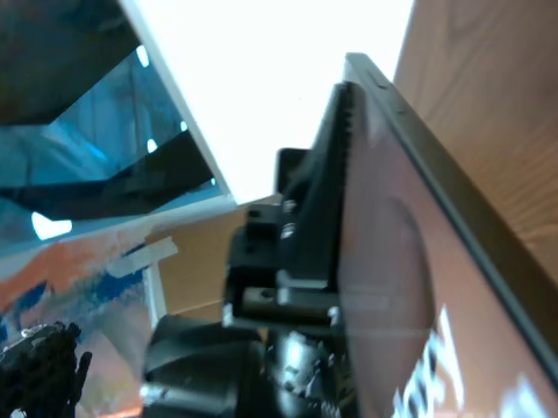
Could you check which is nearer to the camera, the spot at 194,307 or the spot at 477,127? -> The spot at 477,127.
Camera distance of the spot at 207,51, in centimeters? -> ~50.8 centimeters.
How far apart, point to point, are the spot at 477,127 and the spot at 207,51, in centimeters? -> ~35.5 centimeters.
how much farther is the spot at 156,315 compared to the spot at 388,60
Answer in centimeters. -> ~20.2 centimeters.
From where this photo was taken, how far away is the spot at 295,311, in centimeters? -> ~16.4 centimeters.
